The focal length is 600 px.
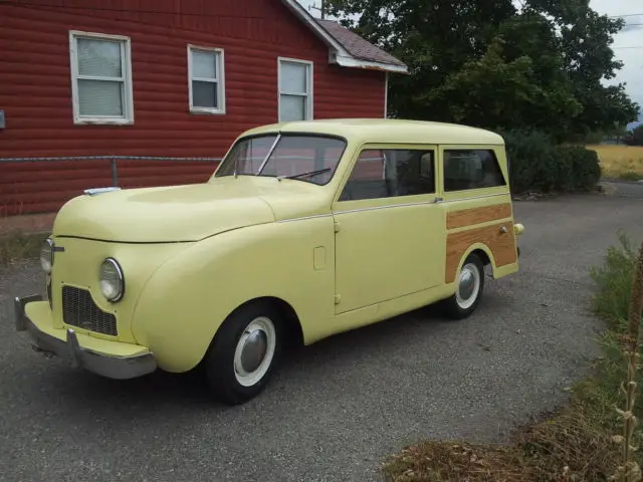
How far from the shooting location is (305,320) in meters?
3.89

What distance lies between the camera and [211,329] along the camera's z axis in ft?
10.9

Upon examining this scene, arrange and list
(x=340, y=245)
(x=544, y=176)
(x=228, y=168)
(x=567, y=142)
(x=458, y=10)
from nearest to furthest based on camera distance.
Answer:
1. (x=340, y=245)
2. (x=228, y=168)
3. (x=544, y=176)
4. (x=458, y=10)
5. (x=567, y=142)

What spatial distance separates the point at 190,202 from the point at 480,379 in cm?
230

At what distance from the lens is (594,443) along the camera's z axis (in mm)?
2934

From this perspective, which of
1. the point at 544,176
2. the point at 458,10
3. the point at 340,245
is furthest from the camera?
the point at 458,10

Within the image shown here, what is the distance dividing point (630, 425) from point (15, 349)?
414 cm

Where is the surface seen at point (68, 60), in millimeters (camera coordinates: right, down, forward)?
(-4058, -2896, 9672)

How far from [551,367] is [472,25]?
18.4m

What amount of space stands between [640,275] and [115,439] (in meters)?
2.68

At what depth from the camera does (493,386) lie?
13.3 ft

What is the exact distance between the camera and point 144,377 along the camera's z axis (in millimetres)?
4035

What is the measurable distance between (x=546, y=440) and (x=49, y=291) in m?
3.02

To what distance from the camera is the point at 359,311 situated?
4270mm

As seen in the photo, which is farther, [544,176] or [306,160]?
[544,176]

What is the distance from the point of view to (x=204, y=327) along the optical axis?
3283 millimetres

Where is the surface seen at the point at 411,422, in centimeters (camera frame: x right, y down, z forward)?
(52, 106, 350)

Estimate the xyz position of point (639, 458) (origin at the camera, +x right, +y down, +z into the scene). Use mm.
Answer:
(1508, 1031, 2855)

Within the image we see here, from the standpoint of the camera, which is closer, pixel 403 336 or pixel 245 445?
pixel 245 445

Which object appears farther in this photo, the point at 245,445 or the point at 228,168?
the point at 228,168

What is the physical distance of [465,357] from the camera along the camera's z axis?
4559mm

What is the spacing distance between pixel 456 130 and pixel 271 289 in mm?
2621

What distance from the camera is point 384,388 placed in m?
3.97
